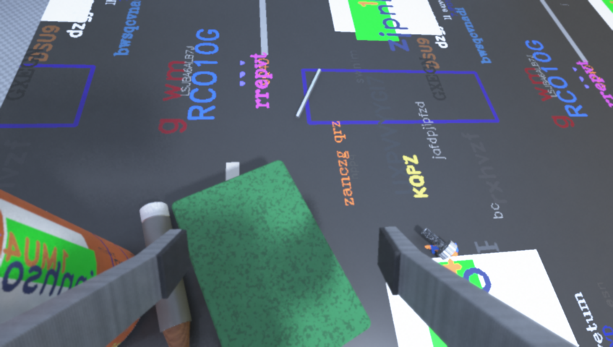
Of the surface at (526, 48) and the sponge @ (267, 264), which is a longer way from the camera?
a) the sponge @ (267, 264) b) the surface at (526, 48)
b) the surface at (526, 48)
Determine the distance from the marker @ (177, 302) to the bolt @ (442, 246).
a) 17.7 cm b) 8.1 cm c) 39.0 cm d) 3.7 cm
a) 17.7 cm
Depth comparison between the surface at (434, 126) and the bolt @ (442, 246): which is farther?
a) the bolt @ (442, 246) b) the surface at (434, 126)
b) the surface at (434, 126)
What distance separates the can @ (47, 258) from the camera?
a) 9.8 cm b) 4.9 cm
a) 9.8 cm
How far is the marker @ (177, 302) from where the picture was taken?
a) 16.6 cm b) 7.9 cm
a) 16.6 cm
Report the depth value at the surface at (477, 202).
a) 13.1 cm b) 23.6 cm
b) 23.6 cm
